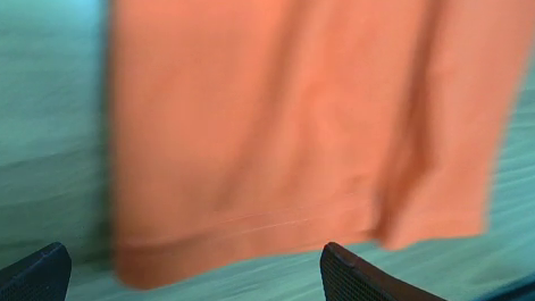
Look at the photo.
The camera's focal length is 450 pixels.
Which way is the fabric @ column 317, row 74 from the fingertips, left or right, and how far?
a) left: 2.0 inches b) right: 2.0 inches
b) right: 2.0 inches
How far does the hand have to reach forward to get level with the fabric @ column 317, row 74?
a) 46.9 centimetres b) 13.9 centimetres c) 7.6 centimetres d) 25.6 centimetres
c) 7.6 centimetres
